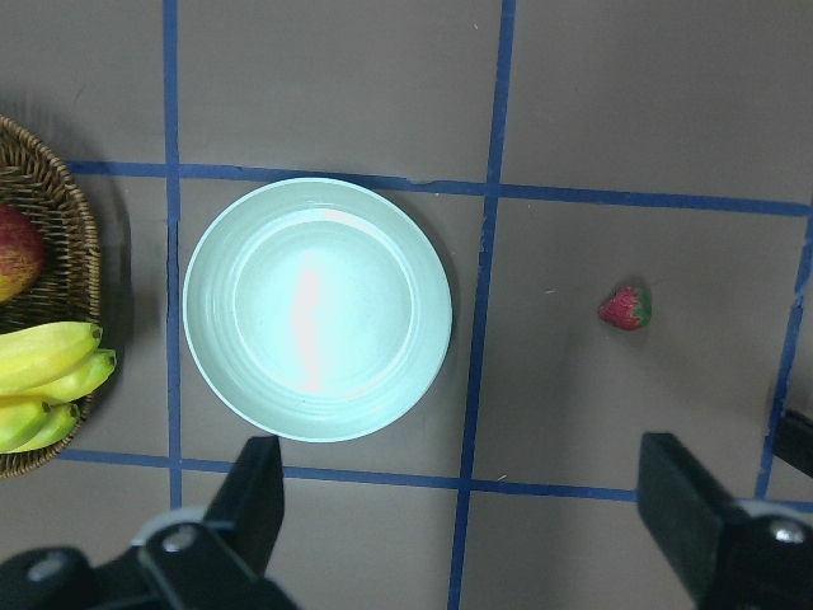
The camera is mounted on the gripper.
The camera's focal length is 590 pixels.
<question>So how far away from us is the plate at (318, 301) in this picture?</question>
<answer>approx. 454 mm</answer>
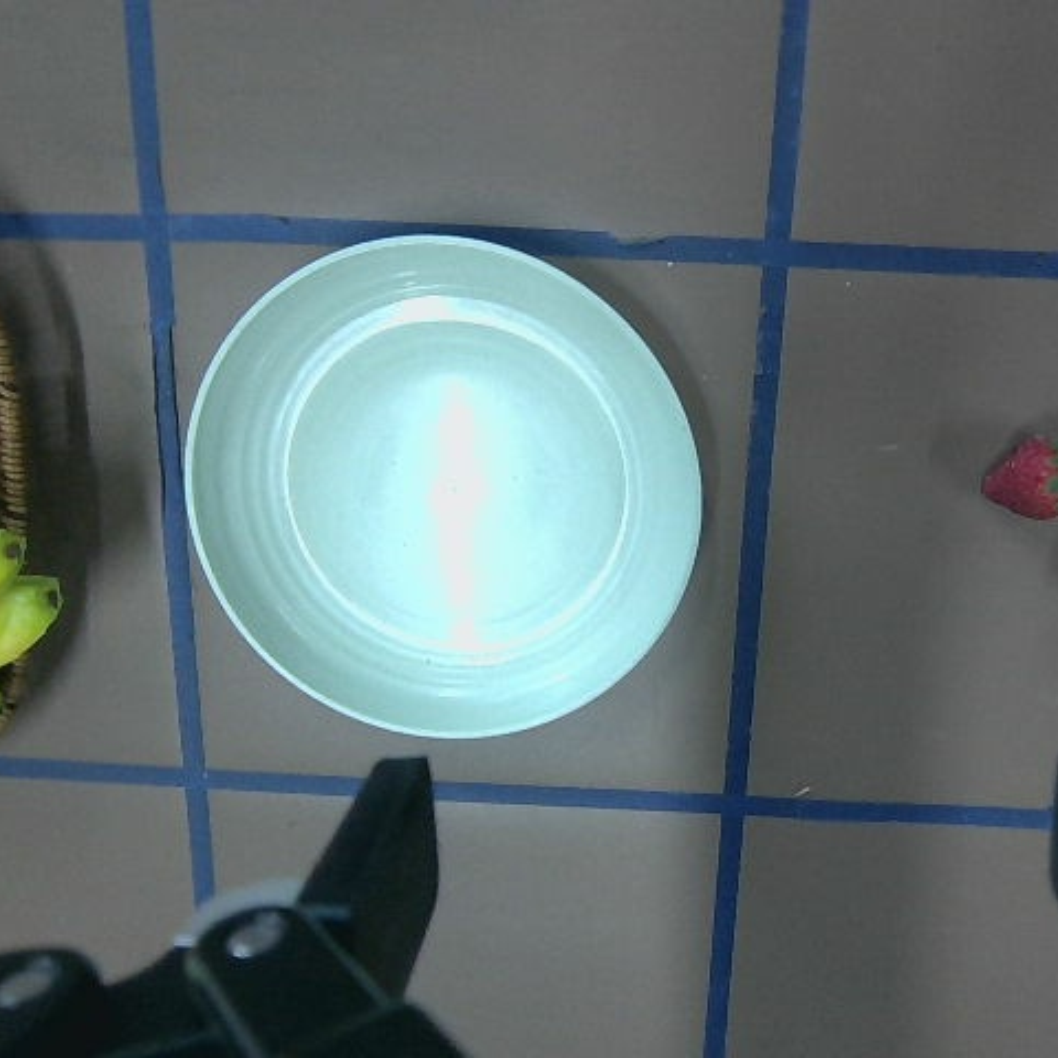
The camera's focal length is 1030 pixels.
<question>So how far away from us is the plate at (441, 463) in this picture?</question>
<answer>approx. 411 mm</answer>
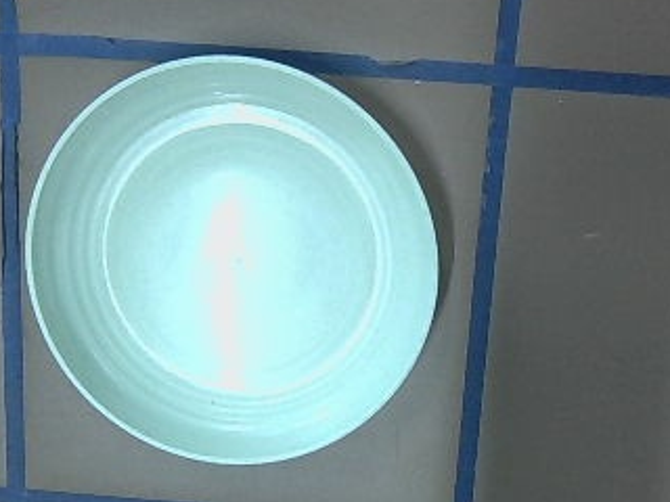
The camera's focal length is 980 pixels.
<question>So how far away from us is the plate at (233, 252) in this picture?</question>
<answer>approx. 484 mm</answer>
